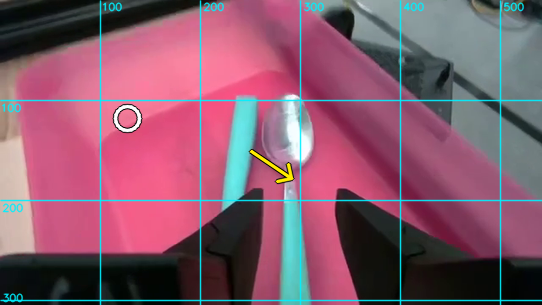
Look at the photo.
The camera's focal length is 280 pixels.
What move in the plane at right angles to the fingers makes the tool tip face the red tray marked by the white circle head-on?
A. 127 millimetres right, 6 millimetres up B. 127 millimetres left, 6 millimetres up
B
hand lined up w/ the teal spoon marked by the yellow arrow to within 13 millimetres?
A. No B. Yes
A
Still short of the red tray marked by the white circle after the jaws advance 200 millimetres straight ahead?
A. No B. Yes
A
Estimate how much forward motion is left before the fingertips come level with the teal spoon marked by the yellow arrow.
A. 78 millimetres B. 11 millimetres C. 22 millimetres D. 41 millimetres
A
